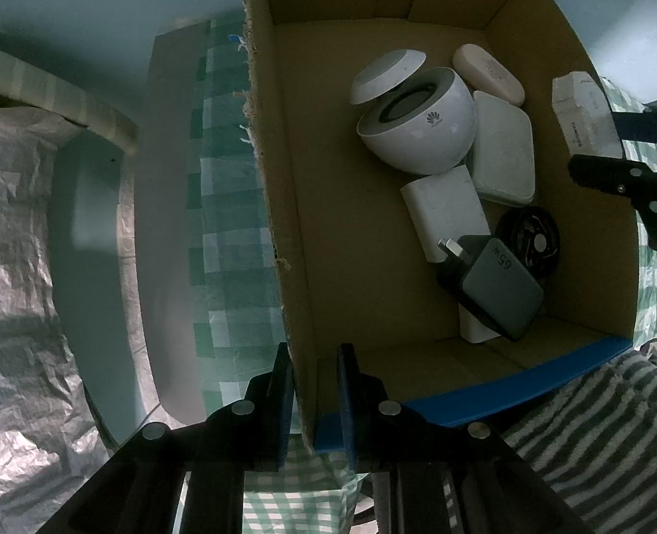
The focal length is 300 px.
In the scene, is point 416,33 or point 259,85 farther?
point 416,33

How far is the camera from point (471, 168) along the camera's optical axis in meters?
0.191

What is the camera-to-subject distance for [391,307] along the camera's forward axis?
214 millimetres

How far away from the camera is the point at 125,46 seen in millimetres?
330

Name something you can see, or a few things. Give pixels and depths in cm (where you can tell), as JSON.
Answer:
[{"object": "pale oval case", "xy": [488, 73], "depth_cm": 18.3}, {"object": "black charger", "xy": [492, 282], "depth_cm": 15.3}, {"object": "open cardboard box", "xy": [295, 238]}, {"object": "white round speaker", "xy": [416, 124], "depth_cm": 14.6}]

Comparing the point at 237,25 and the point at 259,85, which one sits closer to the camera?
the point at 259,85

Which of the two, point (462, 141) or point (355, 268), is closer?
point (462, 141)

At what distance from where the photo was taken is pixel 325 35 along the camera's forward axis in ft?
0.654

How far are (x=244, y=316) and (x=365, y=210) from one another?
0.392ft

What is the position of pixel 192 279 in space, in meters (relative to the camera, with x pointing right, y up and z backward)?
(-0.104, -0.010, -0.212)

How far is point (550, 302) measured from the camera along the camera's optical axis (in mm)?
206

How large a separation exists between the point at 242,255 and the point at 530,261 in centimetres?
22.3

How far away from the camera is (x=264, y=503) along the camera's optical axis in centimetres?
60.9

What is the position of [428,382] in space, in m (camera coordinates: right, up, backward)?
(0.058, -0.066, -0.155)

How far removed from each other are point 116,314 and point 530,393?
63.9 cm

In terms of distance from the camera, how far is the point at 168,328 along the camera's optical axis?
0.699ft

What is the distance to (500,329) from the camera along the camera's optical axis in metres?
0.156

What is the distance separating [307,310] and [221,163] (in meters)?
0.128
